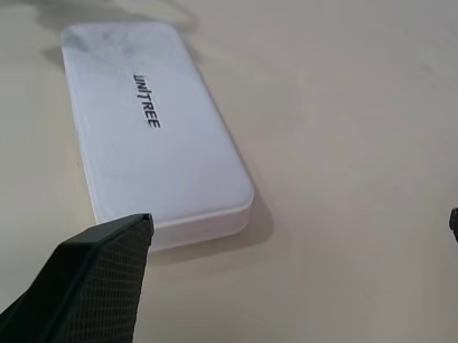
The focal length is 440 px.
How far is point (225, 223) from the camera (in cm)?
20.1
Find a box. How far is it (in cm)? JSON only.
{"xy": [156, 131], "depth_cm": 21.9}
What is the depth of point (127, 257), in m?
0.086
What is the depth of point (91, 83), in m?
0.234
